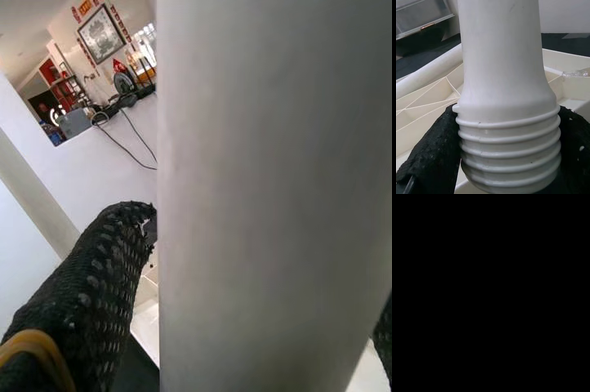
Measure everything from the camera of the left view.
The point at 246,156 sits 46 millimeters from the camera.
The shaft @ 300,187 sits 47 millimeters from the camera.
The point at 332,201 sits 47 millimeters from the camera.
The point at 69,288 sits 62 millimeters from the camera.
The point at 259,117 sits 43 millimeters from the camera.
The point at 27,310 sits 60 millimeters from the camera.
